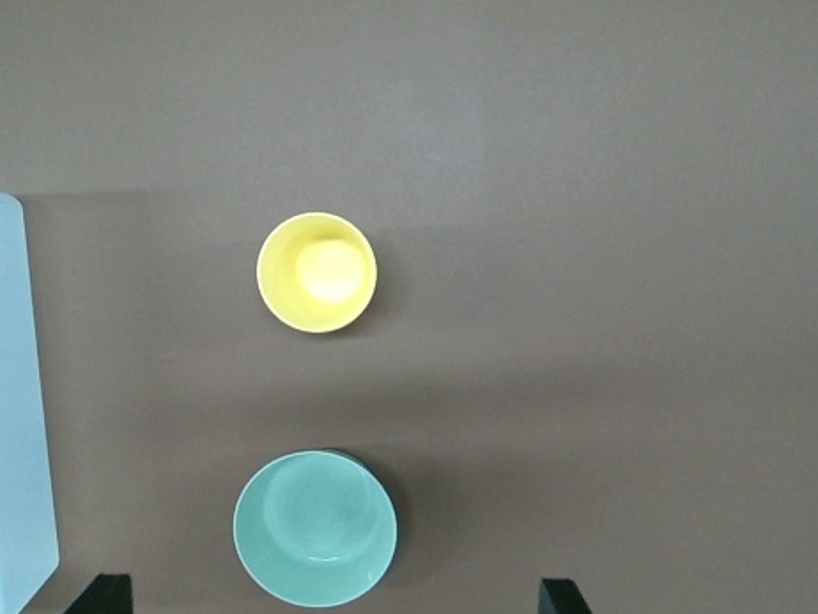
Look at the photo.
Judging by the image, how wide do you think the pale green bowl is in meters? 0.122 m
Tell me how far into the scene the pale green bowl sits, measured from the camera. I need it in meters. 0.547 m
